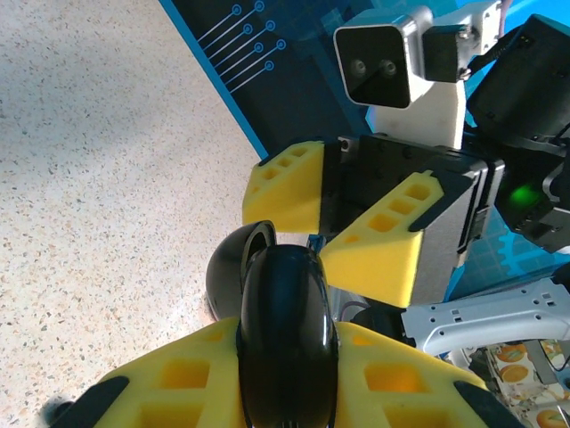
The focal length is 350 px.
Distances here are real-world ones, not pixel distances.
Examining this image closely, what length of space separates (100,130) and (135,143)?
43 mm

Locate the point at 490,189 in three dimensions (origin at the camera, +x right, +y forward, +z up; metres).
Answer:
(0.098, 0.164, 0.011)

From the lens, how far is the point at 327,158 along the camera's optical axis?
0.202 m

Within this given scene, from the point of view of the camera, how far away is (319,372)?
0.068 meters

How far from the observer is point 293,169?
188mm

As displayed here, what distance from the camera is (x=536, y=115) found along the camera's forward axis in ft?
0.645

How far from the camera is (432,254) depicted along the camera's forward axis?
0.137 m

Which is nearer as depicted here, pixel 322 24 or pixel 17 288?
pixel 17 288

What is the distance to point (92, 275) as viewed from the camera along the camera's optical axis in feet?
0.927

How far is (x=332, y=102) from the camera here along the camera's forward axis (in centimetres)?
65.8

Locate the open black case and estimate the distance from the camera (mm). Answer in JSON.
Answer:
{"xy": [283, 293], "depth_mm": 72}

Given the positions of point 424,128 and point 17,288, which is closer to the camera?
point 424,128

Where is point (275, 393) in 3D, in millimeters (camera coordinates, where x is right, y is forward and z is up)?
(-2, 68, -35)

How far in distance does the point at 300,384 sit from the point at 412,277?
0.081 m

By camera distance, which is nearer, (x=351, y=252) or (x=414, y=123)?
(x=351, y=252)

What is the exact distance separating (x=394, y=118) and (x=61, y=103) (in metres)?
0.307

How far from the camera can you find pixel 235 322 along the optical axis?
8.7 centimetres

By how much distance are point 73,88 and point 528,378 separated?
4033 millimetres
